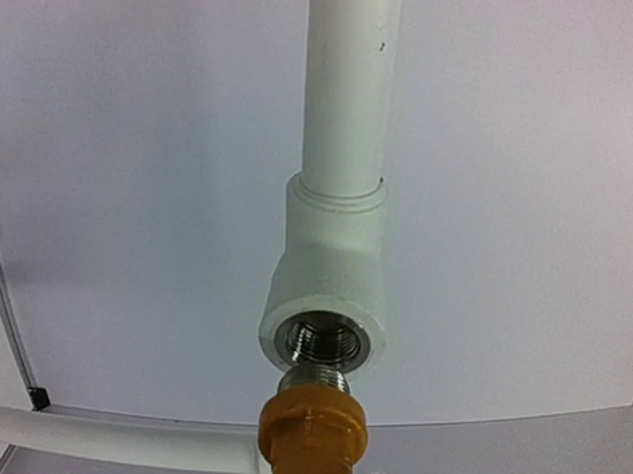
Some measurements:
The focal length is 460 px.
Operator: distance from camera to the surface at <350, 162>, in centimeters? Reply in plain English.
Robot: The z-distance from the camera to the surface at <350, 162> is 12.7 centimeters.
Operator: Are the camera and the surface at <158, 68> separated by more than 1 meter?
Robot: No
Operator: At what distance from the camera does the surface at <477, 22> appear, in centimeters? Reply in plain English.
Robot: The camera is separated from the surface at <477, 22> by 41.9 centimeters.
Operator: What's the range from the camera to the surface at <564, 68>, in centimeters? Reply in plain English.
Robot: The distance between the lens and the surface at <564, 68> is 43.5 centimeters.
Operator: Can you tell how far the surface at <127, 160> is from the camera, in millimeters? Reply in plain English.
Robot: Looking through the camera, the surface at <127, 160> is about 464 millimeters away.
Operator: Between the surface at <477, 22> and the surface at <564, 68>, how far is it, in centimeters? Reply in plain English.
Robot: The Euclidean distance from the surface at <564, 68> to the surface at <477, 22> measures 11.3 centimeters.
